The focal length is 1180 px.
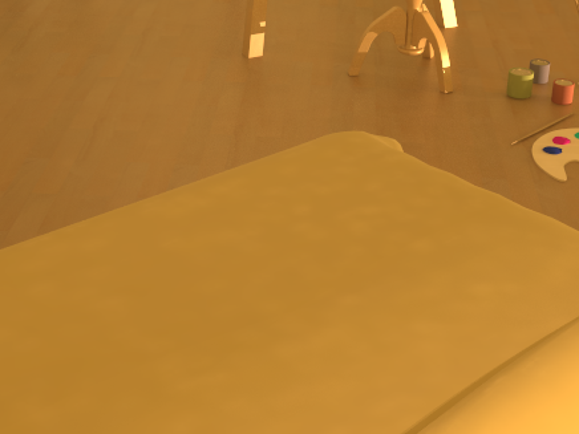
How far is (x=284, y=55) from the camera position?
3.77m

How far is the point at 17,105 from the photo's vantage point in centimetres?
335

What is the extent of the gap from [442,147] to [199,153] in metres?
0.65

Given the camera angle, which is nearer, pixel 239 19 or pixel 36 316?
pixel 36 316

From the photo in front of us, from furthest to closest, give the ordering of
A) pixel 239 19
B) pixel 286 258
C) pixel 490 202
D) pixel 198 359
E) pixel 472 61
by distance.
pixel 239 19 → pixel 472 61 → pixel 490 202 → pixel 286 258 → pixel 198 359

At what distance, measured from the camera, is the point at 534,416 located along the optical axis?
4.36 ft

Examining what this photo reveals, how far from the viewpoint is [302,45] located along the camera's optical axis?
12.6 feet

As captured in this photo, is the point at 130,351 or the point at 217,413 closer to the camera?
the point at 217,413

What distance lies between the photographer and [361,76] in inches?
142

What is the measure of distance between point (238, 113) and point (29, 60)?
0.79 meters

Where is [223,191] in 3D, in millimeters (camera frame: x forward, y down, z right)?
(1935, -42, -108)

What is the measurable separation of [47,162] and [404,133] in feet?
3.18

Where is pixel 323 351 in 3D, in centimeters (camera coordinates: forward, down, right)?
(154, 17, 4)

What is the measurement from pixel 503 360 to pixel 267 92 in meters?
2.06

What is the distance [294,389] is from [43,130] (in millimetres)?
1913

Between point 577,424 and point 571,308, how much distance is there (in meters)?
0.32

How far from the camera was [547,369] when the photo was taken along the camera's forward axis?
1392 mm

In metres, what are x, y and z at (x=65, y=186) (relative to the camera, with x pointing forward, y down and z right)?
(2.89, -0.08, -0.55)

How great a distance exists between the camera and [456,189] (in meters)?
1.96

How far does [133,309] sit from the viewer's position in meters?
1.61

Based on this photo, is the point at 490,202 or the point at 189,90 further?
the point at 189,90

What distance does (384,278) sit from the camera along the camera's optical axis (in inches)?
67.1

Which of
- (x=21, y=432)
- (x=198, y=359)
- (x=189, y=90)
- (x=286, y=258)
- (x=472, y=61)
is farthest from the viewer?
(x=472, y=61)
